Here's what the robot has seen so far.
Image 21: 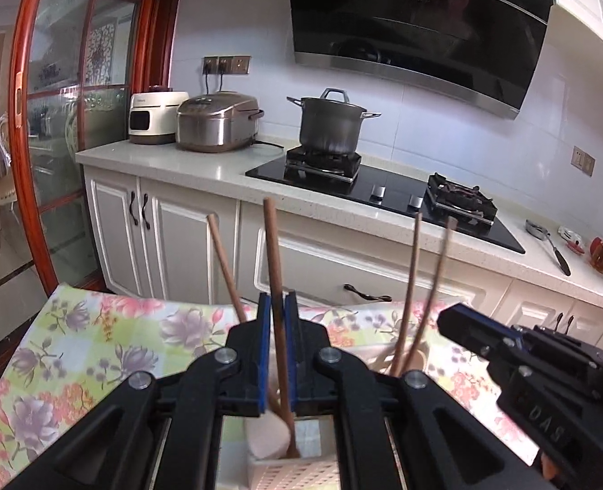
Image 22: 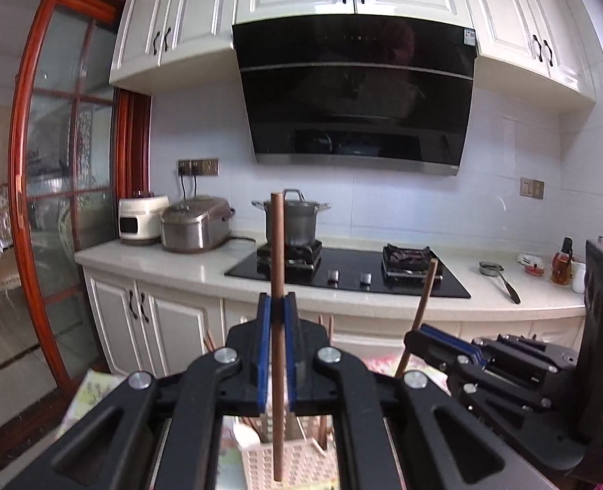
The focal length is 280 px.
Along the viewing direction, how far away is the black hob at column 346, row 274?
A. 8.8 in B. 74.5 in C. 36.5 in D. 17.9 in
C
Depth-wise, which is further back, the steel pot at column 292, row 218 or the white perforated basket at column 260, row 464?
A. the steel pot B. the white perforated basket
A
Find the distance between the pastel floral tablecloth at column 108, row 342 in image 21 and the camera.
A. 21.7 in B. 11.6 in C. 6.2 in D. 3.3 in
B
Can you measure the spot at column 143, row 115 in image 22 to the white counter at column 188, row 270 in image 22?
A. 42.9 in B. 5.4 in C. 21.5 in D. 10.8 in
A
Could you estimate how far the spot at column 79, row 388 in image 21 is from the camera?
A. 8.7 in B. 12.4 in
A
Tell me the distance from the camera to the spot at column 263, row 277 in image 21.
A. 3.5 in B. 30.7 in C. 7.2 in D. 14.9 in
B
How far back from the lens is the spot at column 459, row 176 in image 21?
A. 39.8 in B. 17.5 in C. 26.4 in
A
